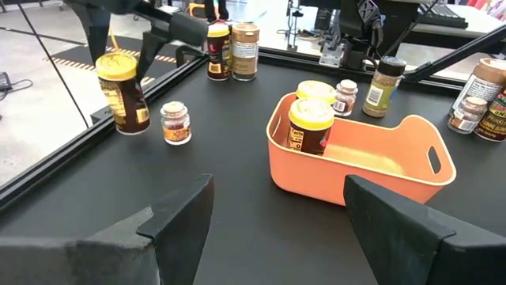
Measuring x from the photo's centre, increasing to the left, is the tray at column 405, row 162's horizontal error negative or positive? Negative
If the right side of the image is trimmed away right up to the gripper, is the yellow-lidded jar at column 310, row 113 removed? Yes
